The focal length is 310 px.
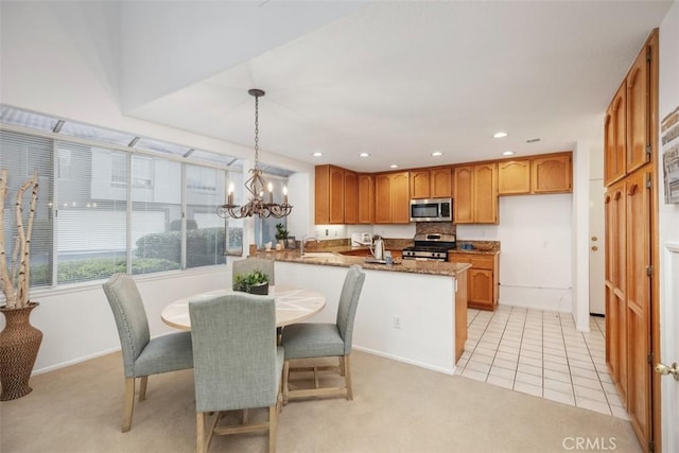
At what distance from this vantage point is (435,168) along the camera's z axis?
5.32 m

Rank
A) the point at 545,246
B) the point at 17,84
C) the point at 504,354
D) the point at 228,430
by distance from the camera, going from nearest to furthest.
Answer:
the point at 228,430 → the point at 17,84 → the point at 504,354 → the point at 545,246

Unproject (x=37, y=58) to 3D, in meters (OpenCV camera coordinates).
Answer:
(-2.43, -1.35, 2.47)

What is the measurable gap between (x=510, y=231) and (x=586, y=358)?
2.37 meters

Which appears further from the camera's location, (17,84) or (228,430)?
(17,84)

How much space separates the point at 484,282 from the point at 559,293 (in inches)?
45.8

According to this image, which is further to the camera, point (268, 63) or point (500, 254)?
point (500, 254)

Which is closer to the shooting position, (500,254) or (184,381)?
(184,381)

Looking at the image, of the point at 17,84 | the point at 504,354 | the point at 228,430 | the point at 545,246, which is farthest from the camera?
the point at 545,246

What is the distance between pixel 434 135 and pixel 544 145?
163cm

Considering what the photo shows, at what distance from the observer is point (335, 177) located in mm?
5320

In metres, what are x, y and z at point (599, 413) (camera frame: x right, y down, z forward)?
(1.80, 1.29, 2.12)

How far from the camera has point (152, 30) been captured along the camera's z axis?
105 inches

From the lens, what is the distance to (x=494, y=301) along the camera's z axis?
4.62m

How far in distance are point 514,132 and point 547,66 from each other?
153 centimetres

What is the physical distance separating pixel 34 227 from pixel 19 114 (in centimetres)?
96

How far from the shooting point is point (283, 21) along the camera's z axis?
5.76 ft

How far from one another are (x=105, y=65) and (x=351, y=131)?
2392 millimetres

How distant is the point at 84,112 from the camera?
2699mm

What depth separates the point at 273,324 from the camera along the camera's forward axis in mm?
1625

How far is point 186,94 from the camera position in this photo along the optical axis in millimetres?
2471

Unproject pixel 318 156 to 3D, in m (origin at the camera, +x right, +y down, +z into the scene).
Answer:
(-0.31, -1.05, 4.59)

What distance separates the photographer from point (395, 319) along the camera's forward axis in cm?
303
